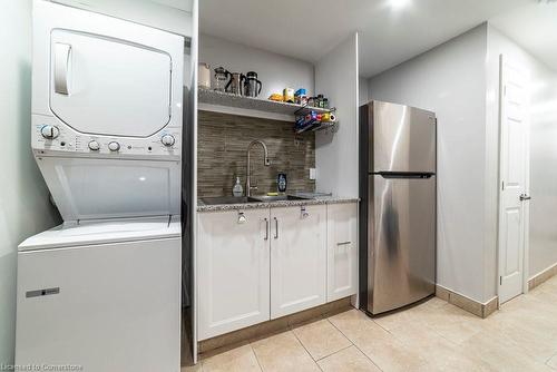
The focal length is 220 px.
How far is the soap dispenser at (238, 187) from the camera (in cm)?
199.7
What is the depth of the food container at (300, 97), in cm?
204.5
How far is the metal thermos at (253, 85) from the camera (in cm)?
187.5
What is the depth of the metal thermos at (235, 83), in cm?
179.5
